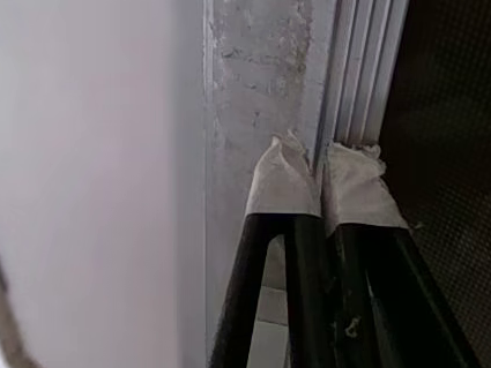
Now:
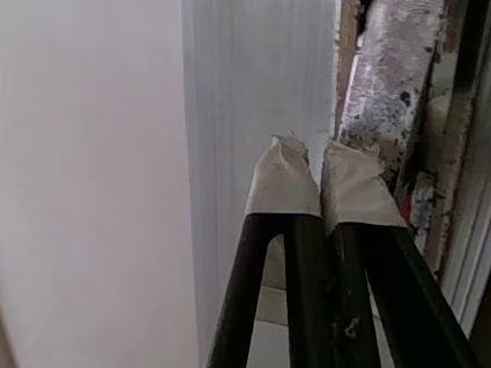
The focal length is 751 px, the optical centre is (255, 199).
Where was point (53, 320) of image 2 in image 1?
[21, 166]
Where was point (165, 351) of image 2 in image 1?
[138, 185]
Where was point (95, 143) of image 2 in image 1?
out of view
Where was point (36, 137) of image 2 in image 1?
out of view
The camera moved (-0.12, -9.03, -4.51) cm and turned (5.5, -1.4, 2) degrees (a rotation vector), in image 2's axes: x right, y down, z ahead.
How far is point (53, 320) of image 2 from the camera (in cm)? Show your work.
In image 1: (21, 166)
Lens distortion: small
With the camera's turn undone = (21, 166) rotated by (-5.5, 1.4, -2) degrees = (41, 246)
Parallax in y = 246 - 320 = -74 px
Pixels from centre = 246 - 199 = 47 px
Depth = (focal length · move down - pixels from centre · move ahead) / parallax = (751 · (-9.03) - 47 · (-4.51)) / (-74) = (-6781.53 - (-211.97)) / (-74) = -6569.56 / (-74) = 88.8 cm
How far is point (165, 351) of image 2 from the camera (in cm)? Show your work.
In image 1: (138, 185)
Lens distortion: small
With the camera's turn undone = (138, 185) rotated by (-5.5, 1.4, -2) degrees = (157, 261)
Parallax in y = 261 - 351 = -90 px
Pixels from centre = 261 - 199 = 62 px
Depth = (focal length · move down - pixels from centre · move ahead) / parallax = (751 · (-9.03) - 62 · (-4.51)) / (-90) = (-6781.53 - (-279.62)) / (-90) = -6501.91 / (-90) = 72.2 cm
